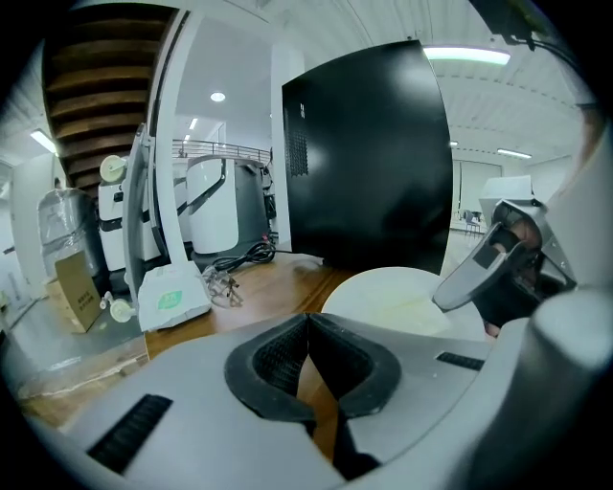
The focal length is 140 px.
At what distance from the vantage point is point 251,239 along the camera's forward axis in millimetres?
1462

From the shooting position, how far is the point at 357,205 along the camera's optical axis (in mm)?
312

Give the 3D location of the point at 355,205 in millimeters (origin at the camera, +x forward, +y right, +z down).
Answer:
(314, 107, -88)

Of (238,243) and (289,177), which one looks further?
(238,243)

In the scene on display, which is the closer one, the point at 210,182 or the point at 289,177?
the point at 289,177

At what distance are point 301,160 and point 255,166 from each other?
1.320 meters

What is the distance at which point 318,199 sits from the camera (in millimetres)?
353

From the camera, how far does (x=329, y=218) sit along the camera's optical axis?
353 mm

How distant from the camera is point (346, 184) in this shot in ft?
1.017

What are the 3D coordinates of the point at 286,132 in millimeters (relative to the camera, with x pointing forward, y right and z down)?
(341, -59, -308)

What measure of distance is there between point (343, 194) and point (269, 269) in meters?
0.275

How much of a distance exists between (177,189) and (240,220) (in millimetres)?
1309

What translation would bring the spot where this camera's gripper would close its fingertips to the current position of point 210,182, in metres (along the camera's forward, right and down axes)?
(1.006, -0.899, -0.616)

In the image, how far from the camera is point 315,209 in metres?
0.365

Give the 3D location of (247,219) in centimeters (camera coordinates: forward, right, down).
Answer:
(140.5, -61.9, -24.9)

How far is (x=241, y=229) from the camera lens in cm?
137.2

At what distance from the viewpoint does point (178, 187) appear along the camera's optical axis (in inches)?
61.33

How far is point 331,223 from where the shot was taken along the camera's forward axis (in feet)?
1.163

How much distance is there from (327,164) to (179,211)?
2.291 meters

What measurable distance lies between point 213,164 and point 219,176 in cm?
13.5

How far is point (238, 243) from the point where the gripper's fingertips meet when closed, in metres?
1.440

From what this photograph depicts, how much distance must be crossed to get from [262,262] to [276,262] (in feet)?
0.137
